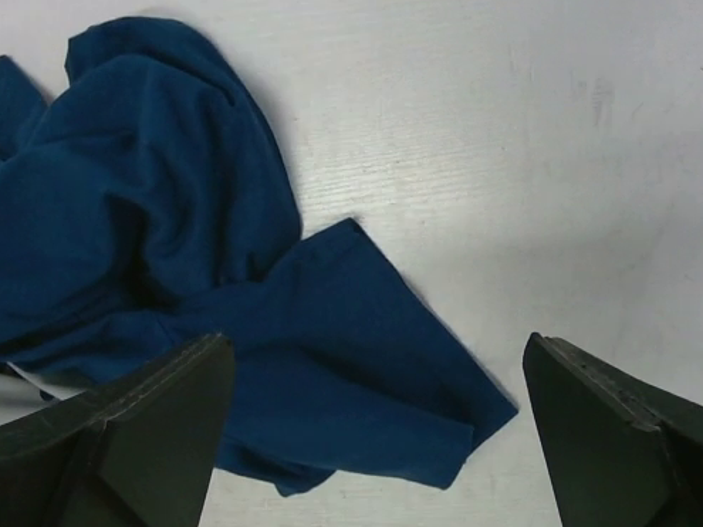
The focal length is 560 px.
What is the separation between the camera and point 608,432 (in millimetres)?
95

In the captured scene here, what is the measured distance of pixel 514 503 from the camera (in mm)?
332

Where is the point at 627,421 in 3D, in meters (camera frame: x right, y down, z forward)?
(0.044, 0.025, 0.087)

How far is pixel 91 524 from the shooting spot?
0.080 metres

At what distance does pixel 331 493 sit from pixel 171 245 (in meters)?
0.187

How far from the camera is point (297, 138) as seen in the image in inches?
13.10

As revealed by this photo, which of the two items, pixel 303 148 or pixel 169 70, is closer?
pixel 169 70

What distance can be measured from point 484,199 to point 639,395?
0.228 metres

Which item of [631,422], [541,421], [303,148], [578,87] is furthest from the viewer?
[303,148]

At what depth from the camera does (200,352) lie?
12.8cm

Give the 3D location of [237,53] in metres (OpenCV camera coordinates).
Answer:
(-0.067, -0.124, 0.334)

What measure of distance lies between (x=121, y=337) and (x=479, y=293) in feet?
0.672

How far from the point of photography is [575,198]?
30.2 centimetres

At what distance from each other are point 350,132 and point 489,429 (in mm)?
192

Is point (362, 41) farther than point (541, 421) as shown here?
Yes

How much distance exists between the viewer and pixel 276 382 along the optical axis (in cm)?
30.9

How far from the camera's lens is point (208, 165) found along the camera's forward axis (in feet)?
0.987
